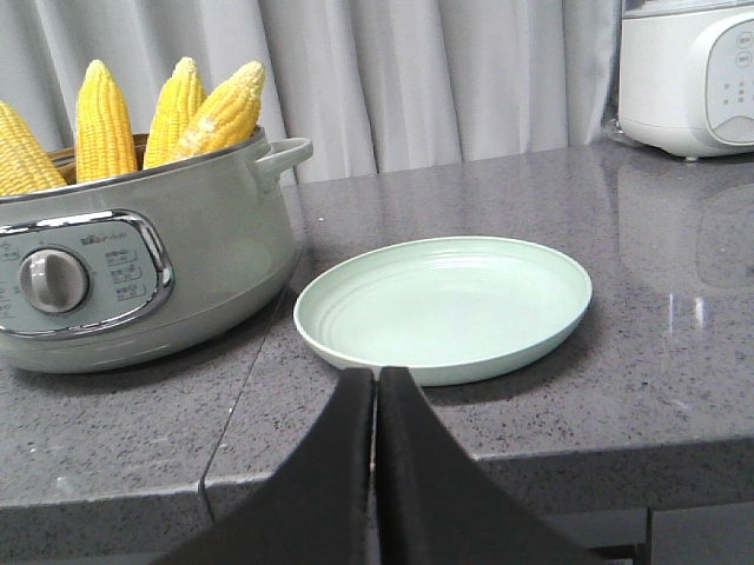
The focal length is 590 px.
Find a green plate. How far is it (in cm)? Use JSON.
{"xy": [448, 300], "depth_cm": 42.8}
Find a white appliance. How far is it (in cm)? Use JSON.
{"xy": [689, 77], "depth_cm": 63.9}
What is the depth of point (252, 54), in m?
0.822
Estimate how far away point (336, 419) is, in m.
0.093
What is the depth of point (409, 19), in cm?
80.8
